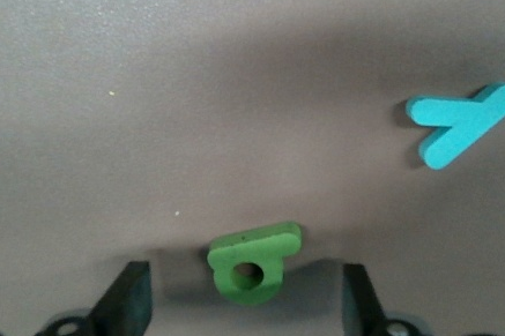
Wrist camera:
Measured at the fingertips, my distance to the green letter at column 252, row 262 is 2 centimeters.
